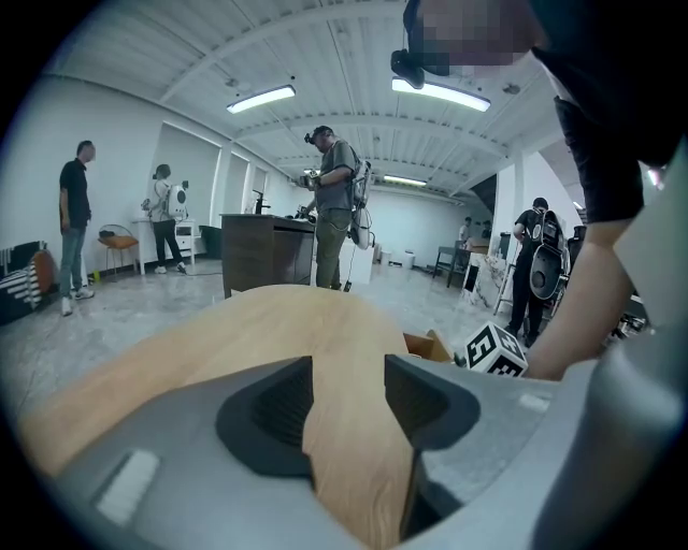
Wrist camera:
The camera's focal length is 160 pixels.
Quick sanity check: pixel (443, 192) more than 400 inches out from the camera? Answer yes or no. No
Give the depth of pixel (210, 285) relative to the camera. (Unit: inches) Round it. Approximately 61 inches
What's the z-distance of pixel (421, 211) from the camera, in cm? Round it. Approximately 484 centimetres
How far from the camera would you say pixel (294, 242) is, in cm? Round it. Approximately 126 centimetres
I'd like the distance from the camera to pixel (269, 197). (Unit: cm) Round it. Approximately 450 centimetres
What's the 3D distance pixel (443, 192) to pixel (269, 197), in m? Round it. Approximately 5.58 metres
